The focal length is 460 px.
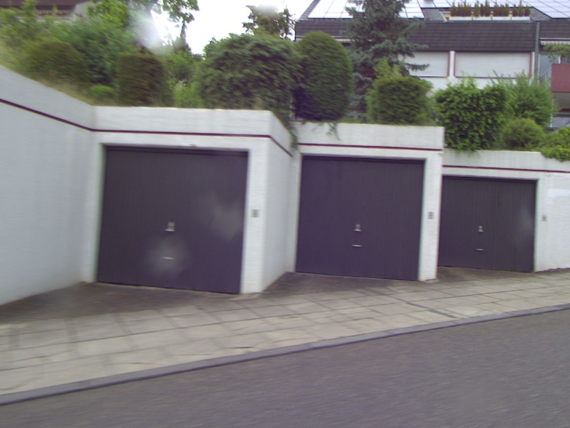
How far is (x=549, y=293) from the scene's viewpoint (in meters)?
7.15

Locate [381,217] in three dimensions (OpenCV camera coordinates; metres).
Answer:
(1.88, 0.07, 9.01)

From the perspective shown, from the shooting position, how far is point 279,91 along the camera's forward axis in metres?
8.72

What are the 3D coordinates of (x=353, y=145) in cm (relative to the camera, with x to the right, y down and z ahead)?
(134, -128, 898)

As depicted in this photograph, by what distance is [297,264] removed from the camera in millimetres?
9304

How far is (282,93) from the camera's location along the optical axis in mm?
8782

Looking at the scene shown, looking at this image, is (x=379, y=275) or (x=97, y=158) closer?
(x=97, y=158)

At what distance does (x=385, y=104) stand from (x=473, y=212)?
3912mm

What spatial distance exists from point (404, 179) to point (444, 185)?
2.80m

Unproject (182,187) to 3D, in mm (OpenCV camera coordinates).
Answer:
(-1608, -400, 7348)

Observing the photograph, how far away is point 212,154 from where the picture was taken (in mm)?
7304

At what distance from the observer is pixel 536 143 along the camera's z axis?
11.5m

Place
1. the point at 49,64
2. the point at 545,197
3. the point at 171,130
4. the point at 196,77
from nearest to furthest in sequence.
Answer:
the point at 171,130
the point at 196,77
the point at 49,64
the point at 545,197

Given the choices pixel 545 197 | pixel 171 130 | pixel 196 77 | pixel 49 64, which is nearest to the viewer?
pixel 171 130

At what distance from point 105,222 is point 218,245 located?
189 centimetres

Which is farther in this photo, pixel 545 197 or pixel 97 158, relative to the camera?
pixel 545 197

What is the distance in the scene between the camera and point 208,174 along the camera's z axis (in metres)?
7.35

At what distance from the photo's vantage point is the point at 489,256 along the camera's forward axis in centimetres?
1106

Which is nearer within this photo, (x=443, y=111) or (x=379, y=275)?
(x=379, y=275)

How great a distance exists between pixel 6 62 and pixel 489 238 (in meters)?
10.2

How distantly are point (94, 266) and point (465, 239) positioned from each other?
8.25m

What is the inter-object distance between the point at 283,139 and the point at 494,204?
582cm

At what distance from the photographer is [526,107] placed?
12323 mm
